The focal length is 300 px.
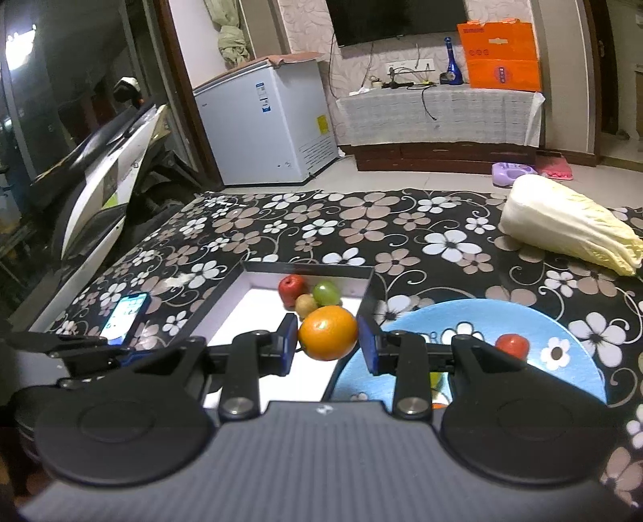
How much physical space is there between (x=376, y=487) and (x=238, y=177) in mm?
2378

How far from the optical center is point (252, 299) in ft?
1.193

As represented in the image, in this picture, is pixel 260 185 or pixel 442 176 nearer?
pixel 442 176

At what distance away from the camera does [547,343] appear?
187 millimetres

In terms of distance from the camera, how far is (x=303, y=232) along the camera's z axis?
0.484 metres

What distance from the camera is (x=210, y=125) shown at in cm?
205.5

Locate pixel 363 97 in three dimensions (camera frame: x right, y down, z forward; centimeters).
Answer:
(22.2, -89.9, 163.0)

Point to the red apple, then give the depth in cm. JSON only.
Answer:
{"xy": [292, 290], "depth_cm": 31.9}

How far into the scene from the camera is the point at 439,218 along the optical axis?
42.2cm

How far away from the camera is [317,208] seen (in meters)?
0.547

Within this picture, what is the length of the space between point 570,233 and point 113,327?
0.624m

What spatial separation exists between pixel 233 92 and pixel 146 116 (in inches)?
34.49

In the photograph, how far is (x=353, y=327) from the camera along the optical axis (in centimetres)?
13.6

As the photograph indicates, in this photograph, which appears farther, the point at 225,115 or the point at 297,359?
the point at 225,115

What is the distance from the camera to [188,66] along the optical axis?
73.20 inches

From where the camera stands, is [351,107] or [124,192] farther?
[351,107]

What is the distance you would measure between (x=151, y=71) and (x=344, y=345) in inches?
106.07

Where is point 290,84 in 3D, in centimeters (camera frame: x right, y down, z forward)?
(-23.0, -105.1, 171.3)
